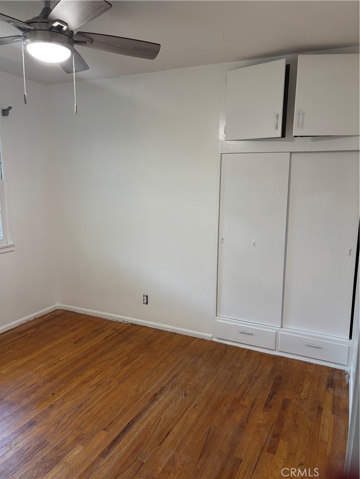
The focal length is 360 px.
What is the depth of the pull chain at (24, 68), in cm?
169.6
